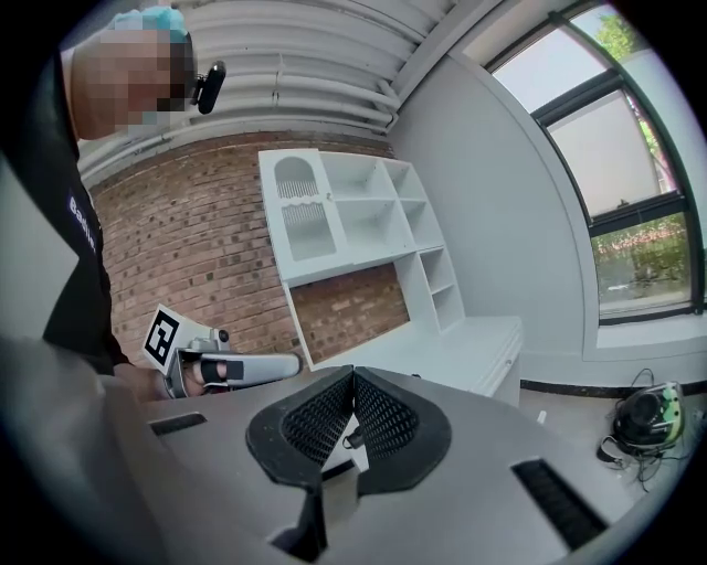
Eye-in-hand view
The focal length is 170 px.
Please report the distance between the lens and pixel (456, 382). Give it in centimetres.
46.5
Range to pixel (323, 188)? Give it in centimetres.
69.2
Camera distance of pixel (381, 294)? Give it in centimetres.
109.8
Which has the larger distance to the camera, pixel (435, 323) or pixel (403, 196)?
pixel (403, 196)
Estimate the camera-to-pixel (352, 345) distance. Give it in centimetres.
96.3
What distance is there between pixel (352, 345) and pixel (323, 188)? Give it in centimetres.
86.2
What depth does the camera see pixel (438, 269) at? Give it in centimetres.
107.7
